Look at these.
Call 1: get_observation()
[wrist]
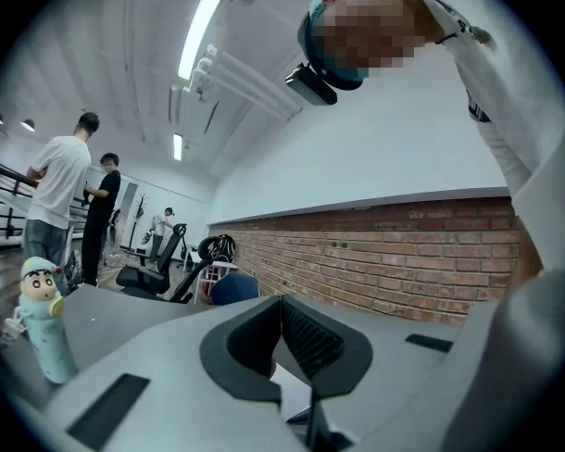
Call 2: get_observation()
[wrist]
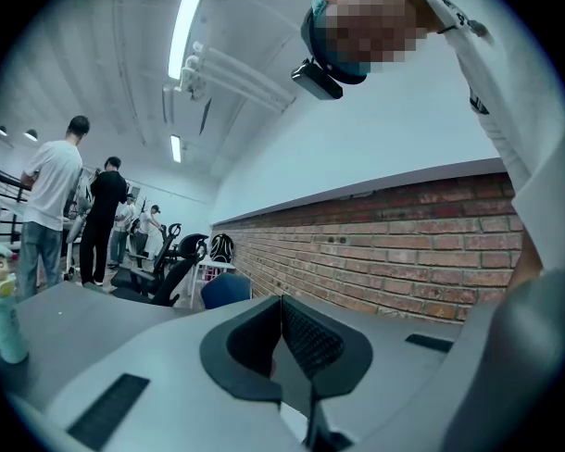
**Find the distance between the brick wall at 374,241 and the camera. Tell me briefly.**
Depth: 1.9 feet.

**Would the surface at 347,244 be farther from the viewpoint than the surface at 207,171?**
no

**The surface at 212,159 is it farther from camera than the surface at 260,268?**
yes

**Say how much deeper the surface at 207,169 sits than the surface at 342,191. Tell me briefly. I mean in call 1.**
Around 11.2 feet deeper.

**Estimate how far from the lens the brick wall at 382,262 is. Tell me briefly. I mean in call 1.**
Depth: 2.1 feet.

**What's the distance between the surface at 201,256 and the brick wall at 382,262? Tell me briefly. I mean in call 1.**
~3.4 feet

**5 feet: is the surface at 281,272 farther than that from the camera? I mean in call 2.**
no

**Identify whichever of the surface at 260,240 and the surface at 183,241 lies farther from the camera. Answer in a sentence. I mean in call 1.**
The surface at 183,241 is the more distant one.

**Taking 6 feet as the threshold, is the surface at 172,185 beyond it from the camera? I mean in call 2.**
yes

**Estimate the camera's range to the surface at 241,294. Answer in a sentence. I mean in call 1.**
It's about 3.7 feet away.

